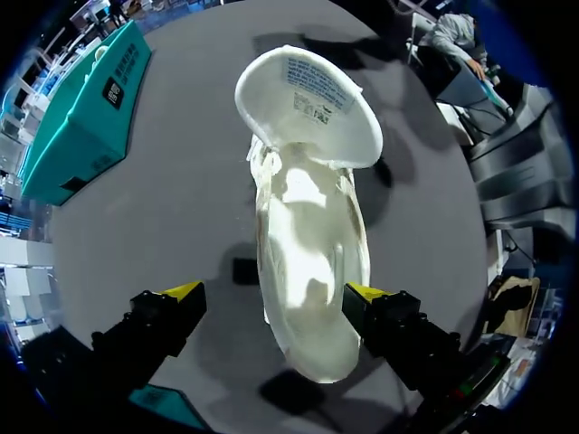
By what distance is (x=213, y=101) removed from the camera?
0.798 feet

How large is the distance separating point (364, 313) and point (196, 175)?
23.2cm

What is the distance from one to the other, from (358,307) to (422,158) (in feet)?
0.876

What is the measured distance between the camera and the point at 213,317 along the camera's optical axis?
0.654 feet

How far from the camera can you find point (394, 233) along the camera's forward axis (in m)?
0.214

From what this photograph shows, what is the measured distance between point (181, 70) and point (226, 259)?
0.368 metres

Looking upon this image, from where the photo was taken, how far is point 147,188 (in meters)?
0.223

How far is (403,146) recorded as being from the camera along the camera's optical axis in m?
0.233

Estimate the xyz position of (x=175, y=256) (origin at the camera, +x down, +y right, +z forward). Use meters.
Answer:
(0.051, -0.133, 0.210)

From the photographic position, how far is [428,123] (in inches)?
9.52

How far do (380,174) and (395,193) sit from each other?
3.4 centimetres

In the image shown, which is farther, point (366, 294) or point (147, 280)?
point (147, 280)

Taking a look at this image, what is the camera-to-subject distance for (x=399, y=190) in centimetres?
22.3

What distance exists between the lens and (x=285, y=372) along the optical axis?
0.615 ft

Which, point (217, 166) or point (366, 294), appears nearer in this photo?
point (366, 294)

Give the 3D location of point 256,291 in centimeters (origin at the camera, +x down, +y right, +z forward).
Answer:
(8.7, -3.0, 20.6)

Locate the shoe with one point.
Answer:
(308, 261)
